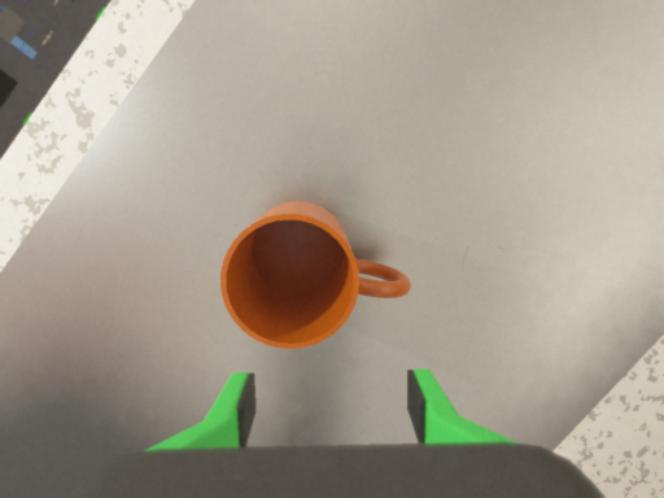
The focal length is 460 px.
The sideways and vertical offset from the gripper's axis to the point at (x=161, y=256) is 0.123 m to the left and 0.006 m up.
The gripper, to aim squarely at the point at (x=436, y=158), must move in the image up.
The sideways correction needed to align the end effector with the point at (x=436, y=158) is 0.077 m to the right.
The off-center distance of the mug from the gripper centerline is 0.022 m to the left.
Laterally, the point at (x=5, y=341) lies away from the gripper tips by 0.242 m to the left.
